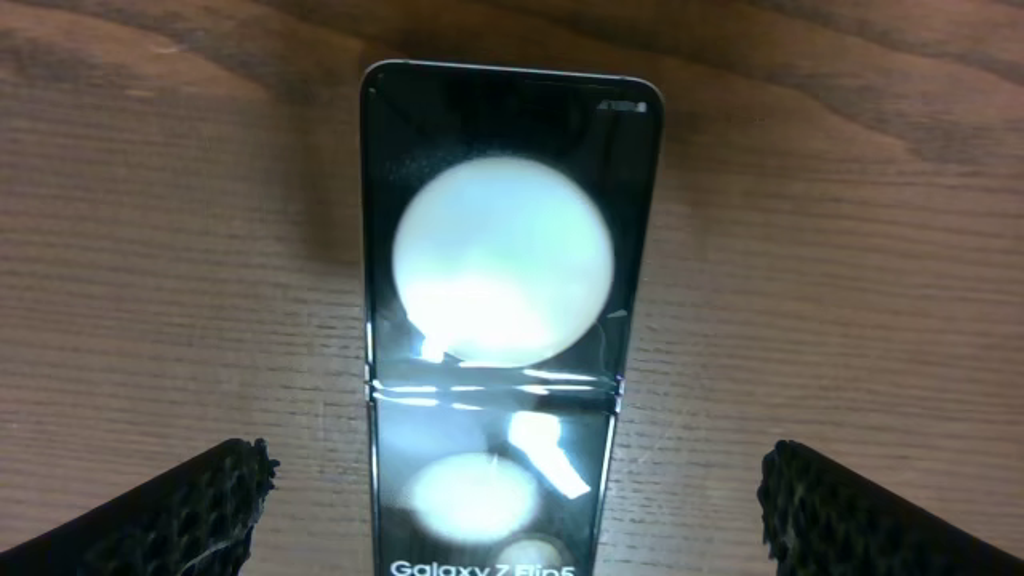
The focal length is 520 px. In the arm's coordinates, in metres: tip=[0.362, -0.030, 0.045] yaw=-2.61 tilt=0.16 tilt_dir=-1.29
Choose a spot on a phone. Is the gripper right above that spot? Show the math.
Phone: at (509, 152)
Where the gripper would land: (505, 363)
Error right in the image ~ 0.001 m
Error up in the image ~ 0.055 m
Image right, in the arm's axes = (cos(yaw), sin(yaw)) = (cos(-2.61), sin(-2.61)) = (-0.862, -0.507)
Image up, in the arm's axes = (-sin(yaw), cos(yaw)) = (0.507, -0.862)
Move = error right * image right + error up * image up = 0.001 * (-0.862, -0.507) + 0.055 * (0.507, -0.862) = (0.027, -0.048) m
Target = tip + move = (0.362, -0.030) + (0.027, -0.048) = (0.389, -0.078) m
Length of the move = sqrt(0.027**2 + (-0.048)**2) = 0.055 m
Lined up (within 0.02 m)? 0.055 >= 0.02, so no
